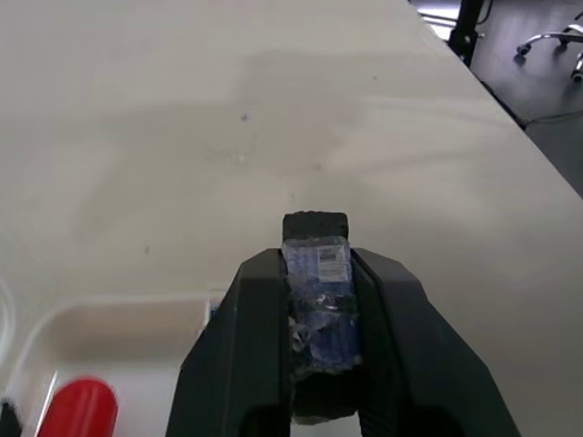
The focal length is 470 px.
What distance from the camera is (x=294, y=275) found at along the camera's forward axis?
0.088 metres

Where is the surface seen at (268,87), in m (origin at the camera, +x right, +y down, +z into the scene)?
(-0.016, -0.087, 0.315)

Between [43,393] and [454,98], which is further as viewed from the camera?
[454,98]

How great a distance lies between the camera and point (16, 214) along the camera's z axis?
20.1cm

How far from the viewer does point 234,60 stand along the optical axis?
35.0 cm

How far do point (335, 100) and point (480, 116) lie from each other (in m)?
0.092

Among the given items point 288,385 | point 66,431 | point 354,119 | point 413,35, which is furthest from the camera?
point 413,35

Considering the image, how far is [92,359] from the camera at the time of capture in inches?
5.54

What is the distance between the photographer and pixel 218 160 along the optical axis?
0.795 ft

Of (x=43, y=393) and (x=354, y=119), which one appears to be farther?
(x=354, y=119)

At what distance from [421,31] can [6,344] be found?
0.408 metres

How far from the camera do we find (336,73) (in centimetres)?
34.0

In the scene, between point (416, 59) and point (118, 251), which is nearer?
point (118, 251)

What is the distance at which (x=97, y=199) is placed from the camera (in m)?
0.212

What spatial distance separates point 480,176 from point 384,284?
0.186m

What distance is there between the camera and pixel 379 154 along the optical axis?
253 millimetres

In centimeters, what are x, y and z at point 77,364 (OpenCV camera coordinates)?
(-6.6, 4.5, 13.9)

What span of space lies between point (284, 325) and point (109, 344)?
99 millimetres

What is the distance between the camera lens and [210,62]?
0.347 m

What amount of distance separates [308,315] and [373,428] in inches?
0.81

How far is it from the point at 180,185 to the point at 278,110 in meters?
0.095

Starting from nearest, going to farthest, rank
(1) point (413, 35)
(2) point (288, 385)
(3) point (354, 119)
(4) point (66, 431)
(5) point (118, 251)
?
1. (2) point (288, 385)
2. (4) point (66, 431)
3. (5) point (118, 251)
4. (3) point (354, 119)
5. (1) point (413, 35)

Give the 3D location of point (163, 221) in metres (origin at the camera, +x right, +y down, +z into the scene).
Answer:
(-0.055, 0.001, 0.201)
